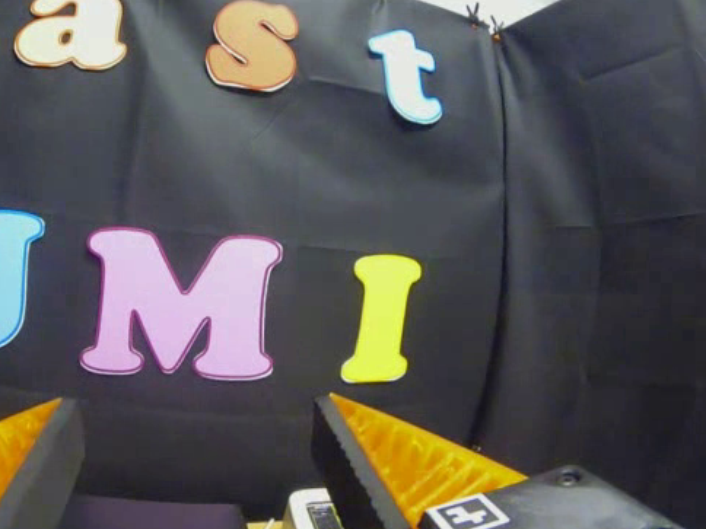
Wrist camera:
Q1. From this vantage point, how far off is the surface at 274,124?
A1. 101.7 centimetres.

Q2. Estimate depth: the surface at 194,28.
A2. 95.4 centimetres.

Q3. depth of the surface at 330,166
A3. 106.4 centimetres.

